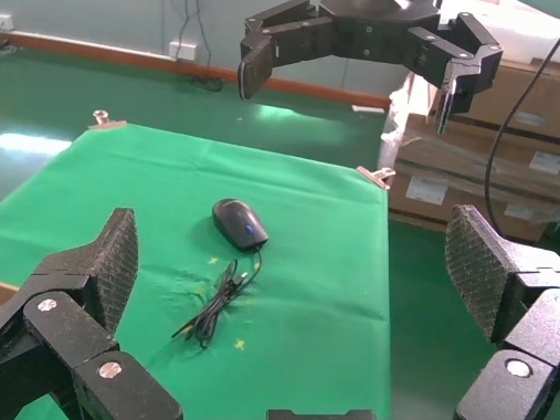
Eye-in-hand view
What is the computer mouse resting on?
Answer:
A green cloth
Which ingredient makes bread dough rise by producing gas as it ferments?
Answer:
Yeast
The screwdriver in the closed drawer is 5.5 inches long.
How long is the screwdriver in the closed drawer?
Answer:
The screwdriver is 5.5 inches long.
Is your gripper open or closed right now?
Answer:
Your gripper is open.
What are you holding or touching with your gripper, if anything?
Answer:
You aren't holding or touching anything.
How wide is the mouse at x=240, y=223, for grasping purposes?
Answer:
0.060 m
